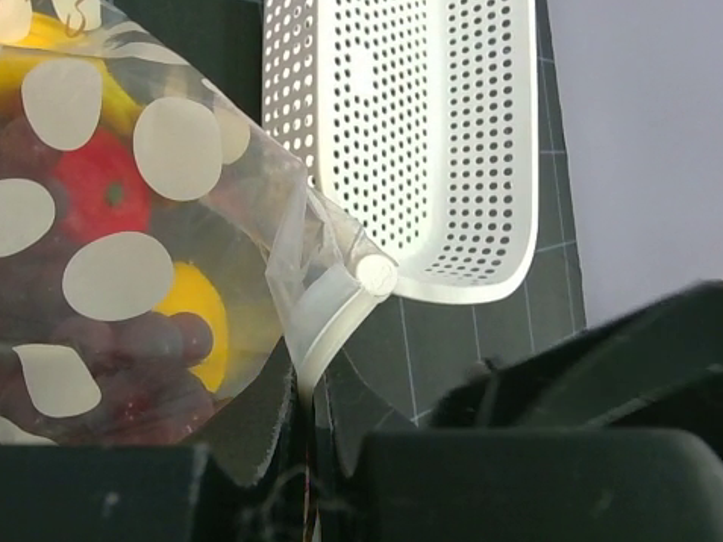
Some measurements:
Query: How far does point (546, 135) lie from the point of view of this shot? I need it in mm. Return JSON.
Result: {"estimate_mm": 700}
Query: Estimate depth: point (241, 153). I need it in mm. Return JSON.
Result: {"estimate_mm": 167}
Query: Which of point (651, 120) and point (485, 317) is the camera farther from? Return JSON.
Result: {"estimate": "point (651, 120)"}
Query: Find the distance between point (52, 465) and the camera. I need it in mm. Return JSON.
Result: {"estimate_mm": 32}
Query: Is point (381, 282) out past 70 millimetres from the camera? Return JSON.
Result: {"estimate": true}
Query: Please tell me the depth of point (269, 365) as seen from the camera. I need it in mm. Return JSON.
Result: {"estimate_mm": 117}
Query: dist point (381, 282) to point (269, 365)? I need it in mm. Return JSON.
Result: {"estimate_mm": 31}
